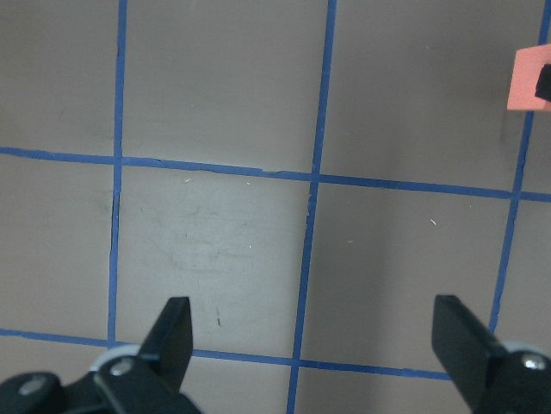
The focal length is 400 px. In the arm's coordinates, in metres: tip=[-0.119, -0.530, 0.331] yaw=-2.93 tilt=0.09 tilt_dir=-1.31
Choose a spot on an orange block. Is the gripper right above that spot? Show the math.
Orange block: at (530, 59)
Spot straight below the gripper: (300, 206)
Error right in the image ≈ 0.228 m
Error up in the image ≈ 0.151 m
Image right, in the arm's axes = (cos(yaw), sin(yaw)) = (cos(-2.93), sin(-2.93)) = (-0.978, -0.210)
Image up, in the arm's axes = (-sin(yaw), cos(yaw)) = (0.210, -0.978)
Move = error right × image right + error up × image up = 0.228 × (-0.978, -0.210) + 0.151 × (0.210, -0.978) = (-0.191, -0.196) m
Target = tip + move = (-0.119, -0.530) + (-0.191, -0.196) = (-0.310, -0.726) m
Length of the move = √((-0.191)² + (-0.196)²) = 0.274 m
Lined up (within 0.02 m)? 0.274 ≥ 0.02, so no
